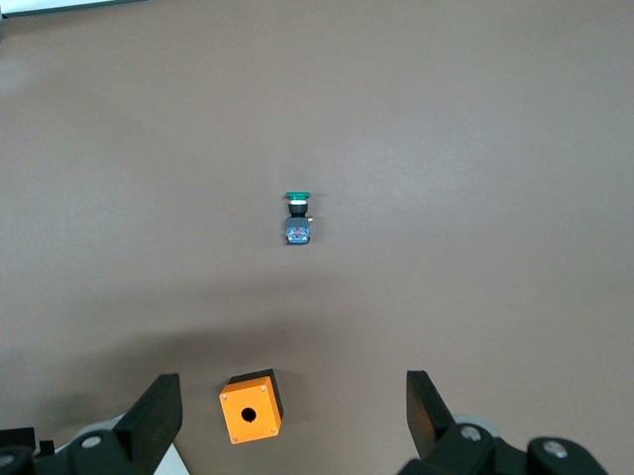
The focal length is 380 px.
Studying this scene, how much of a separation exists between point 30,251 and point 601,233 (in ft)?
2.98

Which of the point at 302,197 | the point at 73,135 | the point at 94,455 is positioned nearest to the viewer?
the point at 94,455

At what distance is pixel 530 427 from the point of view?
0.60m

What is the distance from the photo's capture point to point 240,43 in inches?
23.21

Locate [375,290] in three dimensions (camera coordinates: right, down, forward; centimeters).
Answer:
(8.9, 8.0, 60.0)

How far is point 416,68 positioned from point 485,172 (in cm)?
19.0

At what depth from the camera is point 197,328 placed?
2.030 ft

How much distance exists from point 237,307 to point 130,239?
205 millimetres

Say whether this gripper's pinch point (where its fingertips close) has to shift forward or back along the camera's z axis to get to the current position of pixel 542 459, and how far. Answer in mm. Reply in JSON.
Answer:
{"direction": "back", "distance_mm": 72}

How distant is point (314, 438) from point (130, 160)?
538mm

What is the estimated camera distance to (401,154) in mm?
586

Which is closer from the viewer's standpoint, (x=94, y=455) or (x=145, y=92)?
(x=94, y=455)

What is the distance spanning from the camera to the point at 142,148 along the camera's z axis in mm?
607

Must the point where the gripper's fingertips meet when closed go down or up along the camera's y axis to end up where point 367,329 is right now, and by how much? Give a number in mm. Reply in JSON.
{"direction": "down", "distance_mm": 82}

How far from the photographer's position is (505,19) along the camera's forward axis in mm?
566

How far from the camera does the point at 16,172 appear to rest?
62.0 centimetres

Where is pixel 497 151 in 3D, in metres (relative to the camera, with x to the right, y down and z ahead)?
(0.271, -0.132, 0.578)

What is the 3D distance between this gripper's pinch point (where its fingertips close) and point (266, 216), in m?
0.46

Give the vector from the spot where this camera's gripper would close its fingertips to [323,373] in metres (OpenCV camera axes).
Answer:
(0.018, 0.156, 0.449)

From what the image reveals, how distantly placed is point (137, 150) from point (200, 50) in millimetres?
186

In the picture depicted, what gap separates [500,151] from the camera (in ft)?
1.90

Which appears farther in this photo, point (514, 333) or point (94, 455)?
point (514, 333)

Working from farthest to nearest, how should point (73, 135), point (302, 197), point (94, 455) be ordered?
point (73, 135), point (302, 197), point (94, 455)

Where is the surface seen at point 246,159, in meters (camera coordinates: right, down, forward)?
(-0.114, -0.124, 0.599)

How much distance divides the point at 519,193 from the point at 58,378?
31.60 inches

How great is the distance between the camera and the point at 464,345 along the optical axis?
1.962 ft
